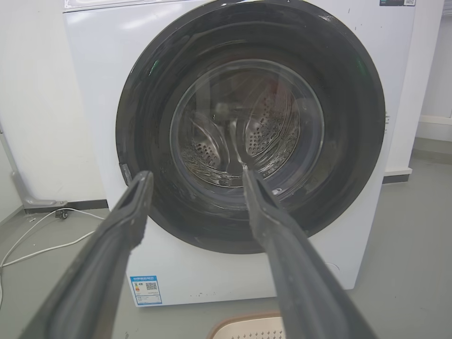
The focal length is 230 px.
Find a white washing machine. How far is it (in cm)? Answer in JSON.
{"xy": [226, 81], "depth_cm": 43.7}
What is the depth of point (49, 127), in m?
1.02
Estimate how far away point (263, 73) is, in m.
0.42
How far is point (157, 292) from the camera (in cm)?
61.2
